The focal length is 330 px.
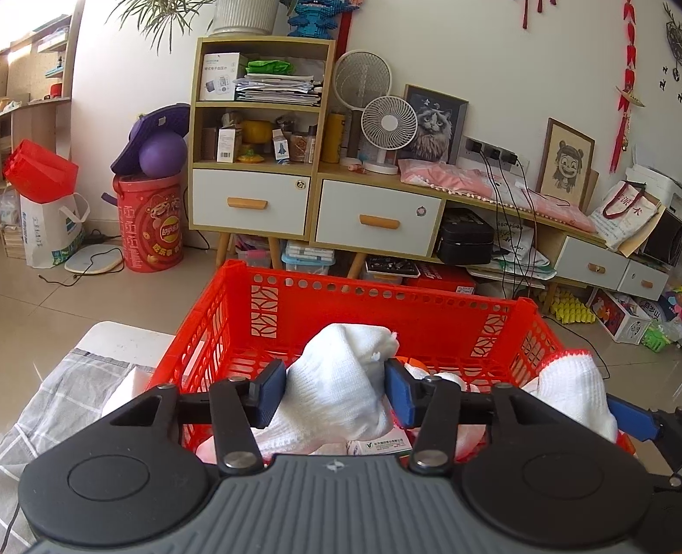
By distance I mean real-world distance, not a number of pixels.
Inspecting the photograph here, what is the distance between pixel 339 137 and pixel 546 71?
95.3cm

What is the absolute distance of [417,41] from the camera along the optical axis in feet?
3.035

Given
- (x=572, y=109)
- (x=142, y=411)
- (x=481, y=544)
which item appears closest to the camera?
(x=481, y=544)

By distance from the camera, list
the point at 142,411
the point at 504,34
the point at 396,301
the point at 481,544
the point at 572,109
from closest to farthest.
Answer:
the point at 481,544, the point at 142,411, the point at 396,301, the point at 504,34, the point at 572,109

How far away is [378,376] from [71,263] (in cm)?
139.7

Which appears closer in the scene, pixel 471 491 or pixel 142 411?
pixel 471 491

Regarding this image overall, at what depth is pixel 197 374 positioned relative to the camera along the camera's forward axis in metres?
0.253

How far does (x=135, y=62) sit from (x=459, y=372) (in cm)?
145.4

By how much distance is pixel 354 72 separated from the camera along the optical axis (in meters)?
0.933

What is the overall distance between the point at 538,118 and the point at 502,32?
0.389 m

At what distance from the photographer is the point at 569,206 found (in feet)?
3.460

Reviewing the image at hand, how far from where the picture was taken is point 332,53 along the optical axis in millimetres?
723

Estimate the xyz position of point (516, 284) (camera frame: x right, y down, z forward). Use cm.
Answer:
(62.9, 2.2, 104.4)

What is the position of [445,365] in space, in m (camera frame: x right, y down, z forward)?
(0.133, 0.112, 0.386)

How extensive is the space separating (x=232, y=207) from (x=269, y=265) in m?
0.249

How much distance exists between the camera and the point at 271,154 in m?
0.975

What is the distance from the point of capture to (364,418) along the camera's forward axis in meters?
0.126

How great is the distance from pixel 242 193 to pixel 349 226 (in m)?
0.335

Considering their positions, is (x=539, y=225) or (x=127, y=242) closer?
(x=127, y=242)

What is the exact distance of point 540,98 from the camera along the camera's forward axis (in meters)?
1.003

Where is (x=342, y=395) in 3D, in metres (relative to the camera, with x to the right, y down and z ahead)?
(0.001, 0.047, 0.123)

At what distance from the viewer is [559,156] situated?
3.613ft

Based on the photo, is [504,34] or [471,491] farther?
[504,34]
